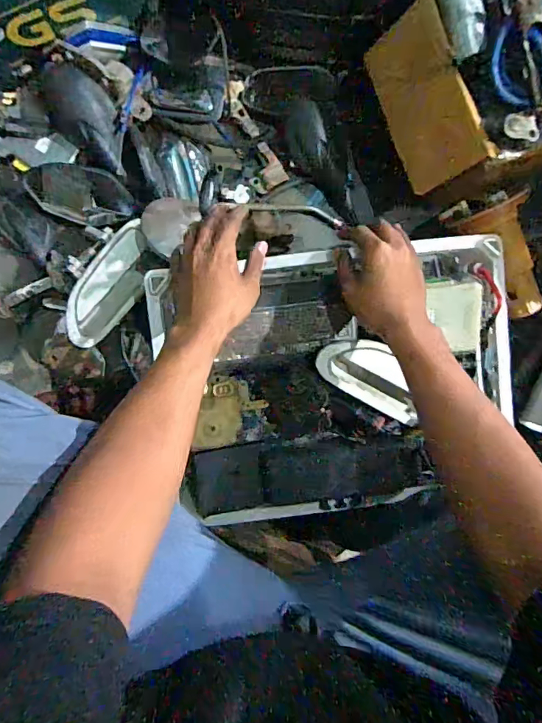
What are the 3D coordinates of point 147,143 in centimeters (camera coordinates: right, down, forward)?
(-16.3, -28.8, 60.1)

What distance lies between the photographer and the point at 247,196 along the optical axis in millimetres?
650

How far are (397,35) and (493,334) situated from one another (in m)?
0.380

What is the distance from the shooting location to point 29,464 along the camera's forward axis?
334mm

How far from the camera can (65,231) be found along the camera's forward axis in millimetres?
629

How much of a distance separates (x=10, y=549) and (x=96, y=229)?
1.517 ft

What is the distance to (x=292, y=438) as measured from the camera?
0.578 meters

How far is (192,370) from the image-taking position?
41.0 centimetres

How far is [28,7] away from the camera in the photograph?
52.1 centimetres

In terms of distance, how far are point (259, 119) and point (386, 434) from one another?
0.467 metres

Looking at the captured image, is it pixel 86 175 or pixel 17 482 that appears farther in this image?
pixel 86 175

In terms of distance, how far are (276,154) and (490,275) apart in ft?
1.117

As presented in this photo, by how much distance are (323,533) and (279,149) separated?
1.743 feet

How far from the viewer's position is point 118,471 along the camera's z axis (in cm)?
32.1

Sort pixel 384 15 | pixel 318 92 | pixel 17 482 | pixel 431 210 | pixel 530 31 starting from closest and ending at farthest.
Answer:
pixel 17 482 → pixel 530 31 → pixel 384 15 → pixel 318 92 → pixel 431 210

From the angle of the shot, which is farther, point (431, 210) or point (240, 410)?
point (431, 210)

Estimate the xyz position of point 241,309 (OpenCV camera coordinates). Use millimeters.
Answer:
(-31, -55, 477)

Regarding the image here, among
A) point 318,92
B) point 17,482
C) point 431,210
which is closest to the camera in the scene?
point 17,482

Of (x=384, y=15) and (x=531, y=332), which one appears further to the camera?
(x=531, y=332)

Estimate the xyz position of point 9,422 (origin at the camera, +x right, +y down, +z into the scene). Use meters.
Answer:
(-0.187, 0.043, 0.324)

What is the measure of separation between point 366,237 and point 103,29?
0.428 metres

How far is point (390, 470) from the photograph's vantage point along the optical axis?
551 mm

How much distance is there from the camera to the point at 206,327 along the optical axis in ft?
1.441
